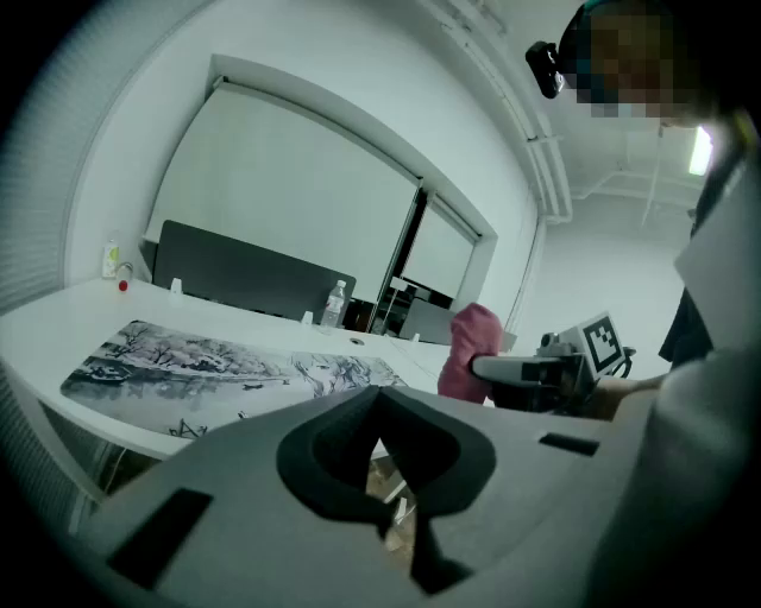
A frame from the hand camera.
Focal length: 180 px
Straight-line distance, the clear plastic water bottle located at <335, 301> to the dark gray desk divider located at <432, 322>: 26 in.
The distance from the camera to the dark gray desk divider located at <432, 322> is 44 in.
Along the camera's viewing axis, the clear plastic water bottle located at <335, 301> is 27 in out.
